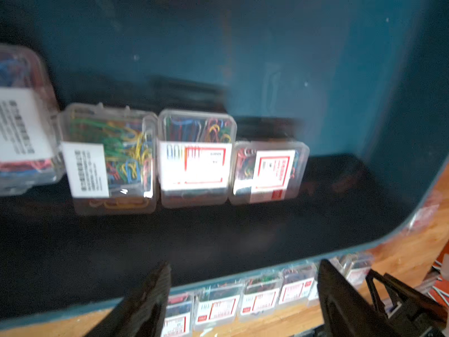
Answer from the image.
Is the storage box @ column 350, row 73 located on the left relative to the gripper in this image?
no
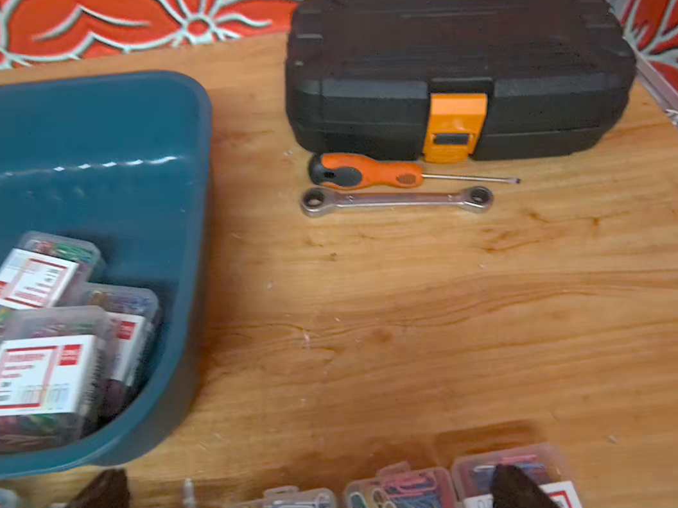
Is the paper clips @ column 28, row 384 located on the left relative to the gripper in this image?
yes
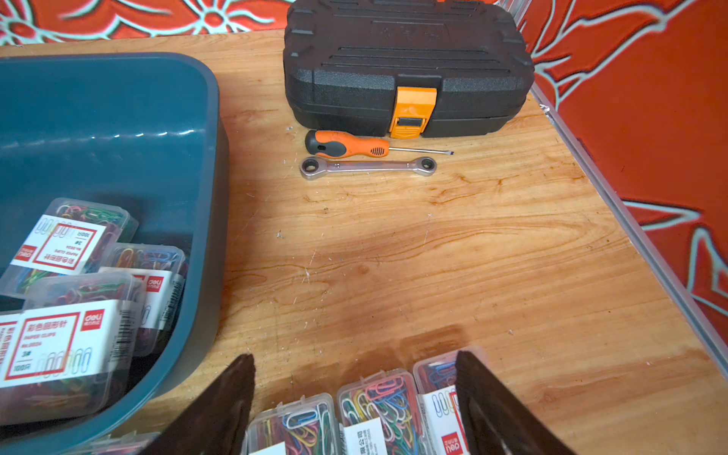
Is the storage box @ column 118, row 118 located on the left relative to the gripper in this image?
yes
